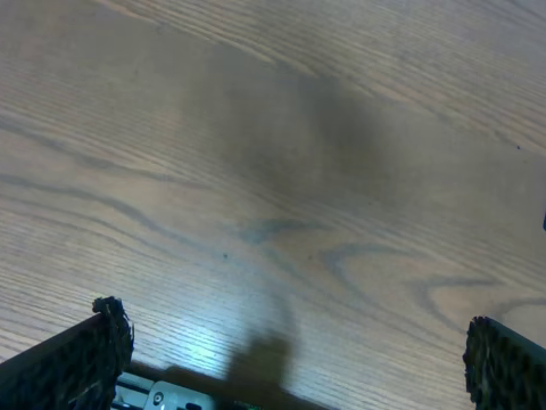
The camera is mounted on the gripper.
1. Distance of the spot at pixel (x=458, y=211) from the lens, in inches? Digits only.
17.2
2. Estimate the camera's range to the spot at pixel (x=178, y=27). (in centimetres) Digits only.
48.4
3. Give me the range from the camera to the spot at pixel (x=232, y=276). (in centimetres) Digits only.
41.5
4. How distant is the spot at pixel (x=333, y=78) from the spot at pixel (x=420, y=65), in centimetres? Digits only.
12.2
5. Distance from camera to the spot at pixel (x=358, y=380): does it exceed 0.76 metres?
No
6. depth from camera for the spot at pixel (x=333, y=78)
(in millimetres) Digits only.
474
